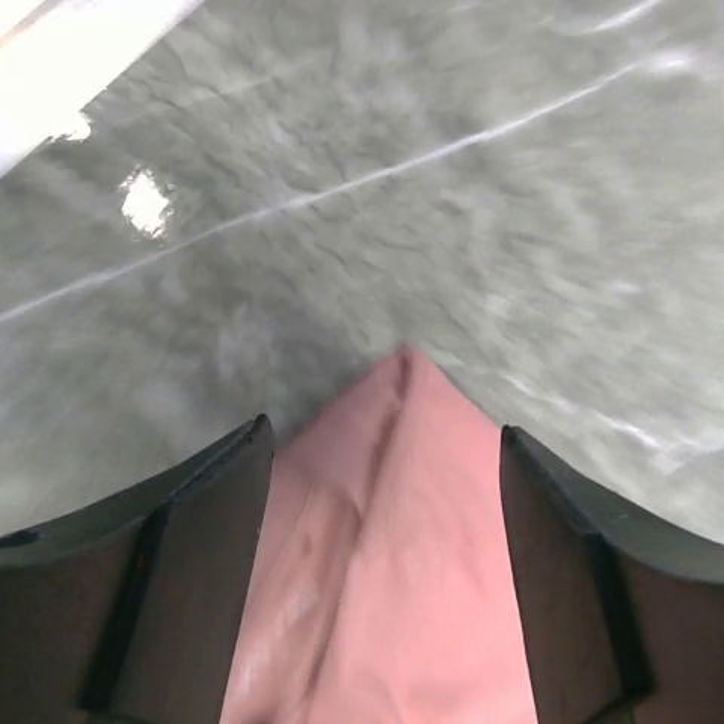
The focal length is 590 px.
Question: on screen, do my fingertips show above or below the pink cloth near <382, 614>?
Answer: above

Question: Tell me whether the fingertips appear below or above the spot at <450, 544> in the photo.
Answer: above

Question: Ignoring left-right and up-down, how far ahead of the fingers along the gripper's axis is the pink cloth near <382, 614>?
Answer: 0.007 meters

